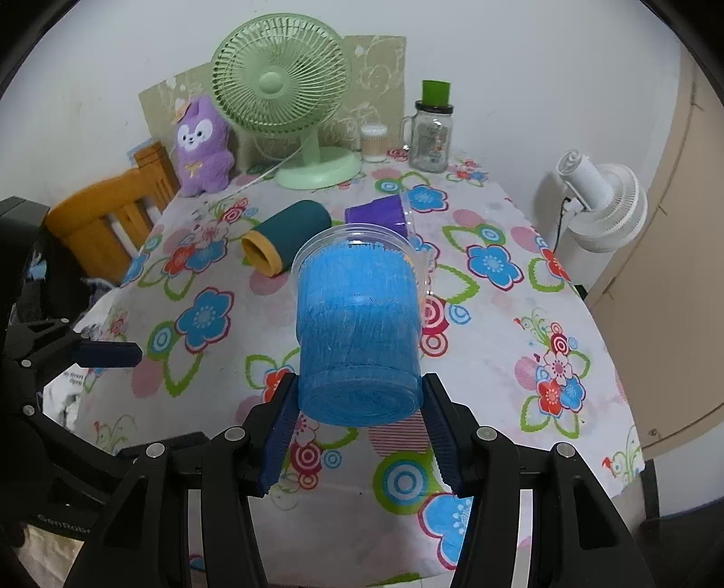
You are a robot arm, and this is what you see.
Measure how much further back the spot at (x=352, y=169) is relative to the spot at (x=543, y=385). (in cm) Number only. -> 25.4
Measure how much further back the spot at (x=160, y=230) is relative to the spot at (x=435, y=342). (in cm) Number only. -> 16.3
Can you see whether the spot at (x=134, y=337) or the spot at (x=464, y=171) is farther from the camera? -> spot at (x=464, y=171)
Checking: how far is the spot at (x=169, y=116) from my camera right now in cm? Number only. -> 40.7
